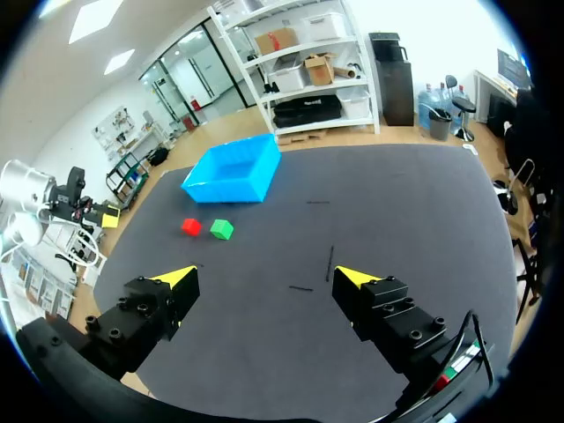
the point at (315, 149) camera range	0.46 m.
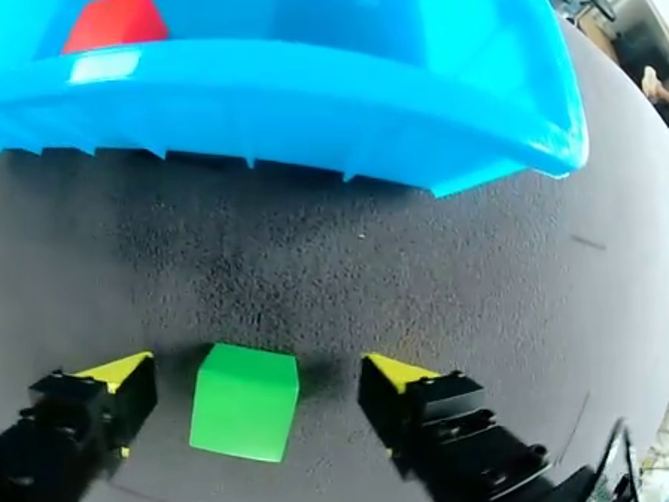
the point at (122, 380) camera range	0.07 m.
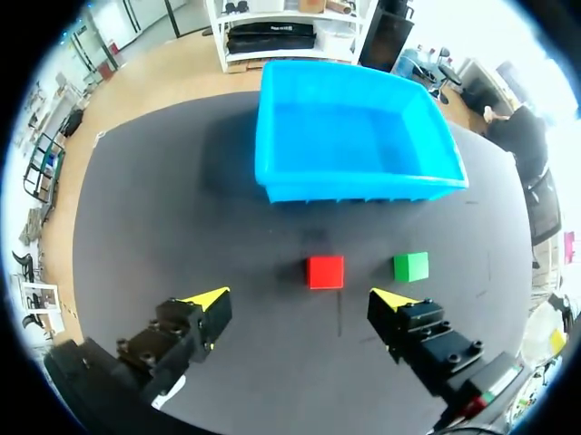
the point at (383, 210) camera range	0.21 m.
